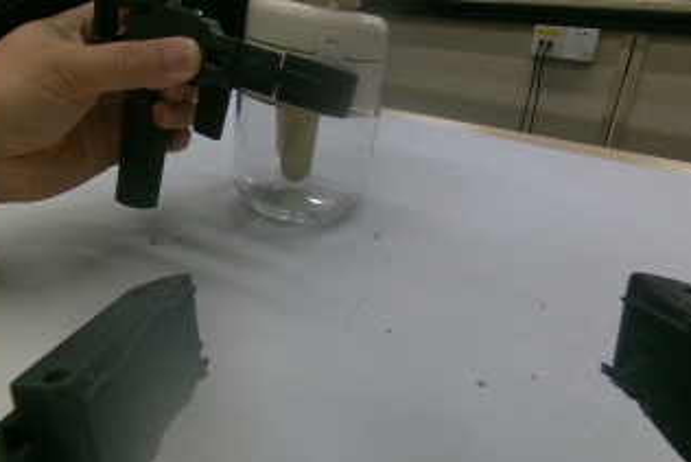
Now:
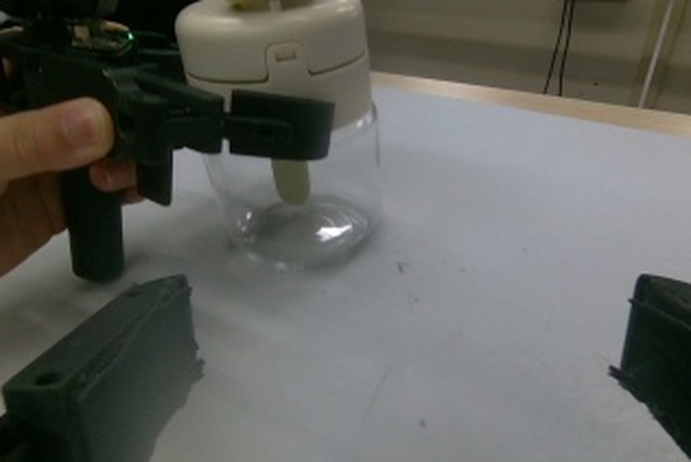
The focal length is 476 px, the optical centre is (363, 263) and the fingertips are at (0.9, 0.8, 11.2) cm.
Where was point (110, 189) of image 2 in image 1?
[166, 127]
